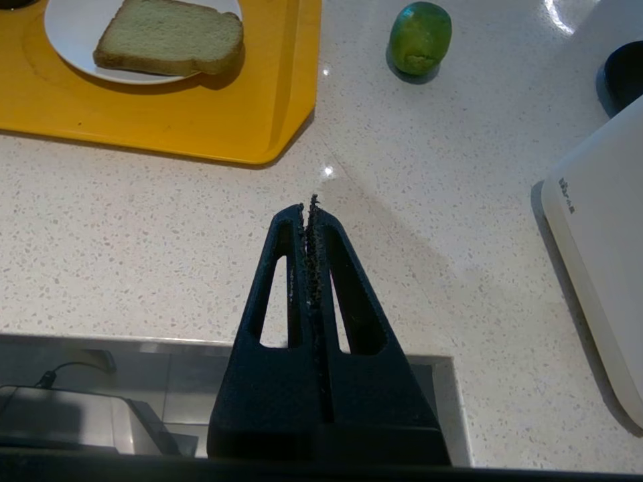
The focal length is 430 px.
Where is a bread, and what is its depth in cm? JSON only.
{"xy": [168, 36], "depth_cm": 42.4}
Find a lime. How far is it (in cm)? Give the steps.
Position in the image: (419, 37)
Edge pixels: (391, 30), (448, 49)
Span in pixels = sqrt((448 - 391)^2 + (49 - 30)^2) = 60 px
Actual span: about 6.2 cm
Distance from the camera = focal length * actual span / span in pixels = 430 * 6.2 / 60 = 44.4 cm
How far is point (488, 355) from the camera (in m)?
0.345
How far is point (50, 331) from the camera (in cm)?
31.8
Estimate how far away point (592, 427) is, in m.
0.327
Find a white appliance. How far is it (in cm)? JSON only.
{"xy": [628, 248], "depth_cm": 30.9}
